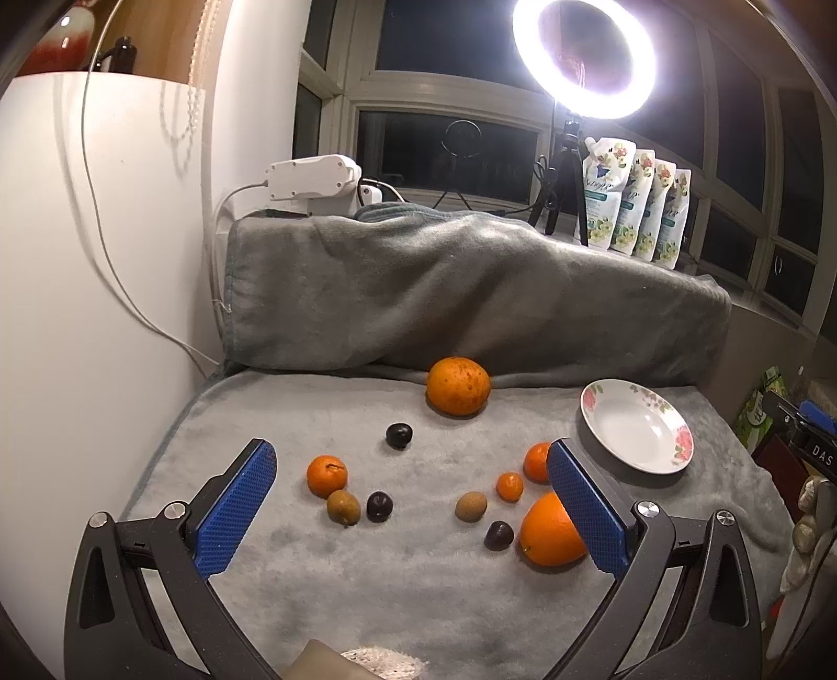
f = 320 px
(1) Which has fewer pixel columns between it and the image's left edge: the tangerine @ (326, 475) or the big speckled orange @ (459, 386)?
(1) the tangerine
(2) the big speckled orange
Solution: 1
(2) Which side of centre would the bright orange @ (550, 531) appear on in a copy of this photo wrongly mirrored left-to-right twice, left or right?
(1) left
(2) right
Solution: 2
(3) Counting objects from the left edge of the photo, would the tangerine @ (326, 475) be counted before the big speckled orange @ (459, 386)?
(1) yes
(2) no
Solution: 1
